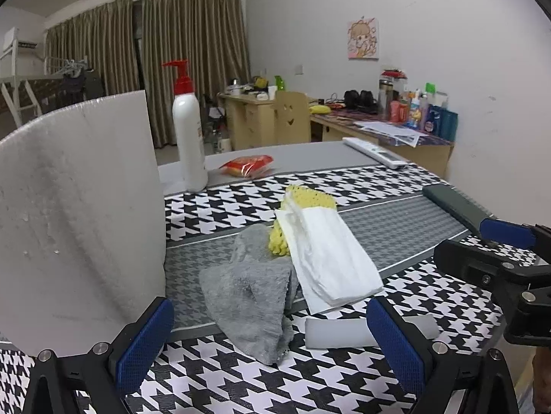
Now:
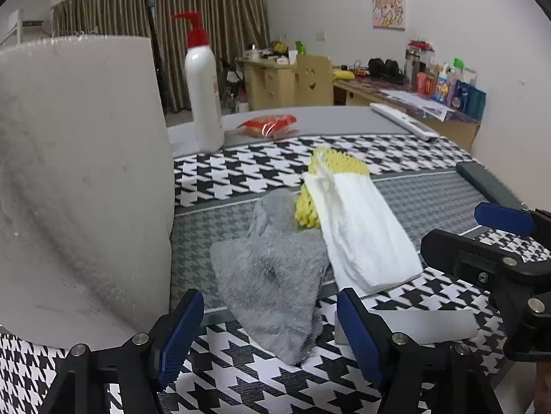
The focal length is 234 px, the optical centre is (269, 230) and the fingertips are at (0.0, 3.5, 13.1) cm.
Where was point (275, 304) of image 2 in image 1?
[253, 316]
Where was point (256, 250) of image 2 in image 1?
[236, 272]
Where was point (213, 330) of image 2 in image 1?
[203, 341]
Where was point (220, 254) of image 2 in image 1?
[206, 278]
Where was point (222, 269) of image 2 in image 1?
[209, 291]
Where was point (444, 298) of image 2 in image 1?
[405, 307]
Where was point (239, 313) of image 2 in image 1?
[224, 325]
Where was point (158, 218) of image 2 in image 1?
[154, 249]
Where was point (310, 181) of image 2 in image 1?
[281, 216]
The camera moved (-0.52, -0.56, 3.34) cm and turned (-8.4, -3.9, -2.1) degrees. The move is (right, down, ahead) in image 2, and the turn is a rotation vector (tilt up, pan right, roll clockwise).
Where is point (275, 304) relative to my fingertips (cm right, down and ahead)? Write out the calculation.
Same point in image 1: (253, 316)
Lens distortion: too large to triangulate
Estimated depth ~ 11.8 cm
Right of the camera ~ 0.3 cm
Down from the camera ~ 3.9 cm
From the fingertips = (right, down, depth) - fingertips = (0.3, 3.9, 11.8) - (0.0, 3.5, 13.1) = (0.3, 0.4, -1.3) cm
Is that point where the fingertips would close? yes
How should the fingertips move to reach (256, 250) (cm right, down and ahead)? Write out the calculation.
Same point in image 1: (236, 272)
Lens distortion: too large to triangulate
Estimated depth ~ 12.3 cm
Right of the camera = (x - centre x) * depth / focal length = (256 - 269) * 12.3 / 234 = -0.7 cm
Down from the camera = (y - centre y) * depth / focal length = (250 - 230) * 12.3 / 234 = 1.1 cm
From the fingertips = (right, down, depth) - fingertips = (-0.7, 1.1, 12.3) - (0.0, 3.5, 13.1) = (-0.7, -2.4, -0.8) cm
Is that point where the fingertips would close? no
